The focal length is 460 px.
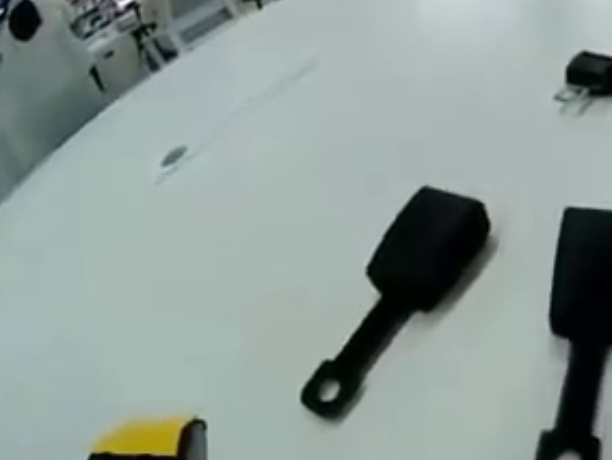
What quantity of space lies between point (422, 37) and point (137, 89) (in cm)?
67.6

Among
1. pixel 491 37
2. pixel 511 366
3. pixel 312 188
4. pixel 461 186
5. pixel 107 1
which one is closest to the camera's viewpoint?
pixel 511 366

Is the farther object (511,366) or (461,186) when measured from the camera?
(461,186)

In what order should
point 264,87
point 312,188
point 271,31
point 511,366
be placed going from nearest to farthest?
point 511,366 < point 312,188 < point 264,87 < point 271,31

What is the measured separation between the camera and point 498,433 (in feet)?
0.630

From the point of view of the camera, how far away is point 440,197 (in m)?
0.276

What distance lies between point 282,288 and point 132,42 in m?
2.812

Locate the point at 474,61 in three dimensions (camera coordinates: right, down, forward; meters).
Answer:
(0.181, -0.190, 0.461)

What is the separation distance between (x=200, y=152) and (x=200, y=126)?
0.081m

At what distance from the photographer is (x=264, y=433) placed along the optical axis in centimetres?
24.9

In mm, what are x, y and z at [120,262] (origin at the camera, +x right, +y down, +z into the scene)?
(-195, 35, 447)

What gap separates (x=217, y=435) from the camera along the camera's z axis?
260mm

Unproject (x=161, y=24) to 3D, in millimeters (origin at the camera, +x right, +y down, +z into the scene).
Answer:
(-926, -1145, 2425)

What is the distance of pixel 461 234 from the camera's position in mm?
254

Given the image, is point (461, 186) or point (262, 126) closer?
point (461, 186)

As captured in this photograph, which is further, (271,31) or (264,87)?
(271,31)

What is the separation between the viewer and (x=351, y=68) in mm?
569

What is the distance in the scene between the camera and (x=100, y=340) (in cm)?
37.2

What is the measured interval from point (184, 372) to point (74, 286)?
0.753 ft

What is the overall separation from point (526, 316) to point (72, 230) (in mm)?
552

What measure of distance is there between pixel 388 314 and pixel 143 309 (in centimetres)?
22.2

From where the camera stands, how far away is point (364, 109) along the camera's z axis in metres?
0.468

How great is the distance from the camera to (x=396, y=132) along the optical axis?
0.410 meters
